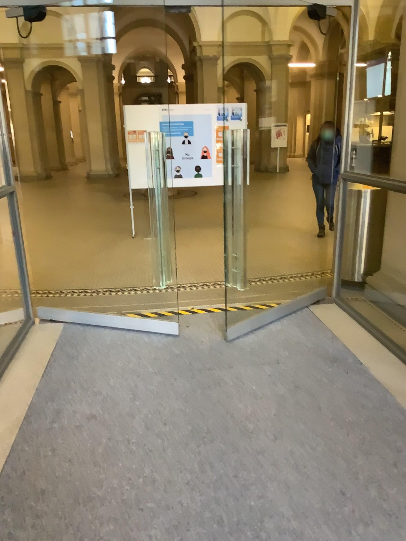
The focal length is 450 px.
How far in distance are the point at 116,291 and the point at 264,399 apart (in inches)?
87.4

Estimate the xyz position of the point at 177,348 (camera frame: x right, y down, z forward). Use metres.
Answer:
(-0.18, 0.62, 3.30)

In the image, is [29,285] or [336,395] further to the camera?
[29,285]

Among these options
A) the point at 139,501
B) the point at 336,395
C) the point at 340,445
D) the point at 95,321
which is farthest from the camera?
the point at 95,321

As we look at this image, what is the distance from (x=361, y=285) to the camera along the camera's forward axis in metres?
4.42

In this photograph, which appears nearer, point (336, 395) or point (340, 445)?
point (340, 445)

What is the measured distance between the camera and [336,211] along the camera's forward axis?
3.91 metres

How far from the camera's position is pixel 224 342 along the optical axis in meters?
3.36

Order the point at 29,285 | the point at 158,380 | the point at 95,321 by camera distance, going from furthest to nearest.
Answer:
the point at 29,285 → the point at 95,321 → the point at 158,380

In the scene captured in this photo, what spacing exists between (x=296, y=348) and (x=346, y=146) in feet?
5.85

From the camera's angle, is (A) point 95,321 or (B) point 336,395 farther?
(A) point 95,321

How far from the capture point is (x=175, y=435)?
2330mm

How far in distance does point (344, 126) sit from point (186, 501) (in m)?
3.07

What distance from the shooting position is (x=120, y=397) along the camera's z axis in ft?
8.79

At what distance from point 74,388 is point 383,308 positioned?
2.62 m

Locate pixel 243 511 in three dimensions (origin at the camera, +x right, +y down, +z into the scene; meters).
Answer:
(0.17, 1.02, 1.84)

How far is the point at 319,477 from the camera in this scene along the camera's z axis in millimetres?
2014

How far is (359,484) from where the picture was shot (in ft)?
6.46

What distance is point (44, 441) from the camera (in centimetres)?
230

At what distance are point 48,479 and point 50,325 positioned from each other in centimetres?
184

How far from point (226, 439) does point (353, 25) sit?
10.5 feet

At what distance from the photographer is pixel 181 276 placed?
15.6 ft

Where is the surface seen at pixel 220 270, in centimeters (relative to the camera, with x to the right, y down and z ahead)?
(20, 7, 495)
